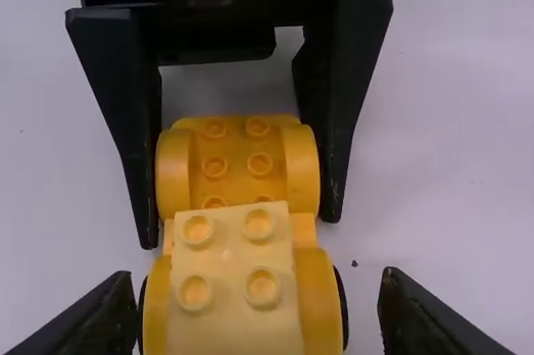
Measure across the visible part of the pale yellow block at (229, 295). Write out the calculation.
True span ~ 3.3 cm
Edge pixels: (168, 297), (297, 293)
Span in the image = sqrt((297 - 168)**2 + (297 - 293)**2) = 129 px
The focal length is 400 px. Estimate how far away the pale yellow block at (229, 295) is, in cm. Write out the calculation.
Depth = focal length * true span / span in the image = 400 * 3.3 / 129 = 10.2 cm
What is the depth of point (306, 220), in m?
0.13
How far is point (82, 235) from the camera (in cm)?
15.4
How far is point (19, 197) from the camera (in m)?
0.16
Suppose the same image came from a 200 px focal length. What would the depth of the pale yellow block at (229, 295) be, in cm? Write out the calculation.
Depth = focal length * true span / span in the image = 200 * 3.3 / 129 = 5.1 cm
